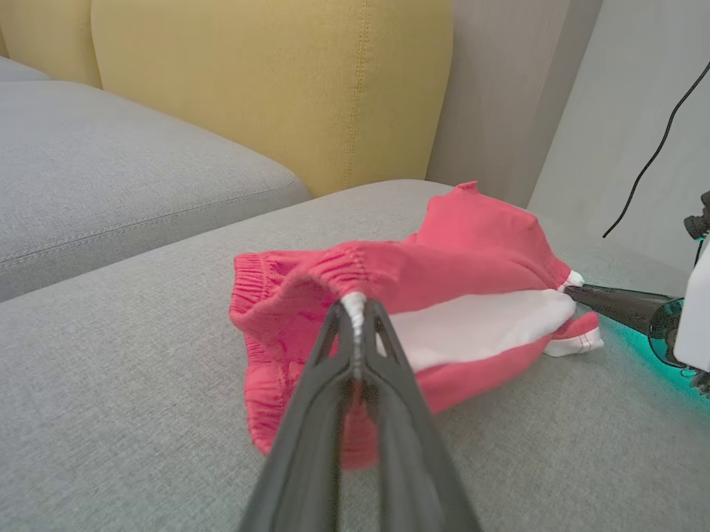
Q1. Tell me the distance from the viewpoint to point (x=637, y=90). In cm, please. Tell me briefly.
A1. 78.0 cm.

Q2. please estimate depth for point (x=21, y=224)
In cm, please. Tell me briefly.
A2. Estimated at 37.2 cm.

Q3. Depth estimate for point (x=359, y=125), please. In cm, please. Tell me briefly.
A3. About 62.5 cm from the camera.

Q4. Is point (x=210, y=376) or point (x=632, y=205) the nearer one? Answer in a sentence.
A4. It looks like point (x=210, y=376) is nearer.

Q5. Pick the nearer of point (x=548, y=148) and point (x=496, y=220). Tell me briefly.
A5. Should be point (x=496, y=220).

